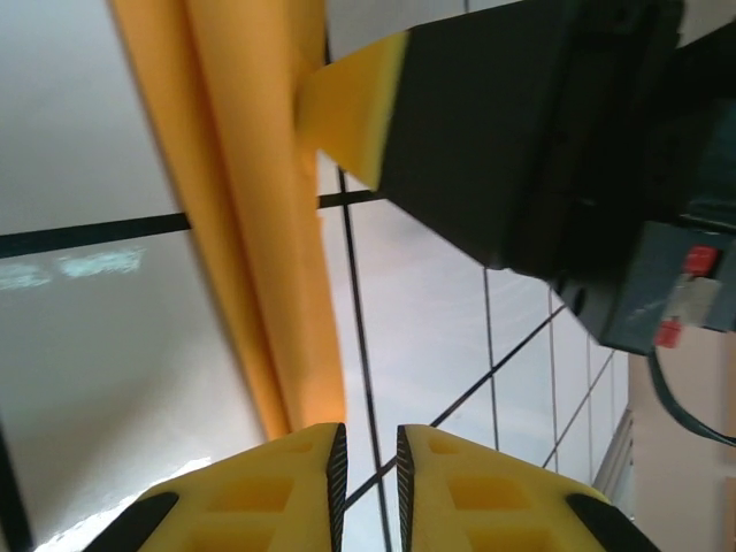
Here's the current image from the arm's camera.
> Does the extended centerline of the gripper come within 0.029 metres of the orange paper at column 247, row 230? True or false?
false
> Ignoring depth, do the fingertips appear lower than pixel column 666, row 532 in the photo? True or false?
false
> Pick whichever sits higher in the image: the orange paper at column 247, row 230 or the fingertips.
the orange paper at column 247, row 230
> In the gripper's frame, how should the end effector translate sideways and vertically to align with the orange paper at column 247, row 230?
left by 0.031 metres, up by 0.032 metres
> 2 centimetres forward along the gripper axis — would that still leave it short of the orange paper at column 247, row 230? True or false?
true
